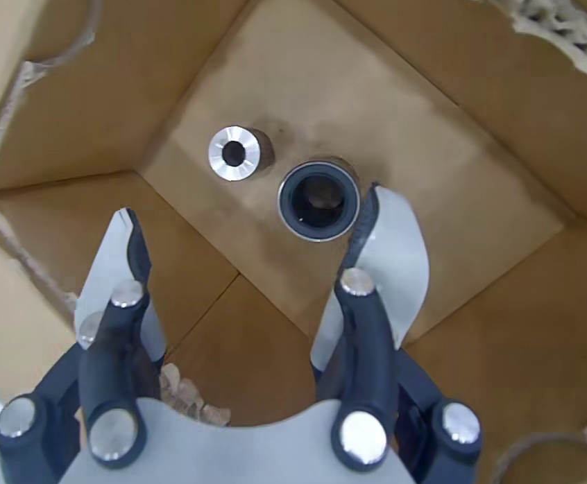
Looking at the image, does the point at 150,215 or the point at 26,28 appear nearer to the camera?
the point at 26,28

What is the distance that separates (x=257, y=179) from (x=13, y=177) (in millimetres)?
171

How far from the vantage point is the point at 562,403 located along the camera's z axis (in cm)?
16.4

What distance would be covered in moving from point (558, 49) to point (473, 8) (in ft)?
0.11

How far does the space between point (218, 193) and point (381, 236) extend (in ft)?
0.71

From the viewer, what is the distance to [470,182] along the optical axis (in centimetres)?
24.9

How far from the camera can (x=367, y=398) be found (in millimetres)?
71

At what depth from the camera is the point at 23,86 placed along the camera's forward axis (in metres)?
0.13

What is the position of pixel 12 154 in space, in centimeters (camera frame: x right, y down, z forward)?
(-15.4, -4.7, 15.7)

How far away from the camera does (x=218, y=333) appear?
233 mm

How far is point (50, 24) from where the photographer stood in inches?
4.87

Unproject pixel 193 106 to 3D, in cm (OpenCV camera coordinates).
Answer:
(-8.8, -11.8, 26.9)

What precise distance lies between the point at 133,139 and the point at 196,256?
0.11 metres

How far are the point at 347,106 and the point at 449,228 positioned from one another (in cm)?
12.1

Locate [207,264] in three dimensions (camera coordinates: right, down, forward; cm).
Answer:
(-7.4, 1.9, 27.8)

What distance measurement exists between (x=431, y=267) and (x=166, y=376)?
20.7 cm

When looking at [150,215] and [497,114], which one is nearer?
[497,114]

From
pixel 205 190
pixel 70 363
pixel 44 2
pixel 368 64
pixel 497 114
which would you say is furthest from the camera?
pixel 205 190

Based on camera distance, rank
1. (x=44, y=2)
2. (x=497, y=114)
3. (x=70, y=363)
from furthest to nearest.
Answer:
(x=497, y=114) > (x=44, y=2) > (x=70, y=363)

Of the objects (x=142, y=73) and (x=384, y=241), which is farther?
(x=142, y=73)

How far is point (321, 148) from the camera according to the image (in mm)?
261

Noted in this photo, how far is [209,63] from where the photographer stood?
25.5 centimetres

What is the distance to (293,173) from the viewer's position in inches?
8.07
